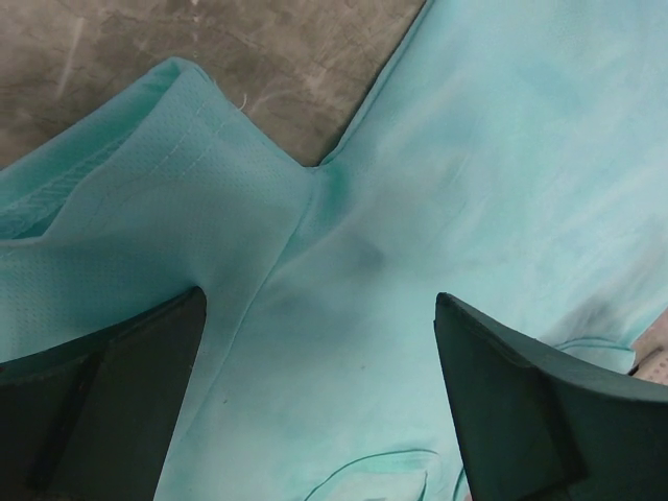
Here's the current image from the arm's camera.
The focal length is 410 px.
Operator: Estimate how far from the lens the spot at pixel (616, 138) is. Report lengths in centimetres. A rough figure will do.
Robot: 23 cm.
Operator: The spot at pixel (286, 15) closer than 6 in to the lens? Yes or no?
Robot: Yes.
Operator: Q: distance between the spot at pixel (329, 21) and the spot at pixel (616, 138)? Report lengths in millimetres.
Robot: 196 mm.
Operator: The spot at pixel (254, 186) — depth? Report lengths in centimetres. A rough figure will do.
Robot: 14 cm.
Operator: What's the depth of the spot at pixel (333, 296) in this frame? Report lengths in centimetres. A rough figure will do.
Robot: 19 cm.
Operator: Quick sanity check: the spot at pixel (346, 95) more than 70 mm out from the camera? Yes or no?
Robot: Yes.
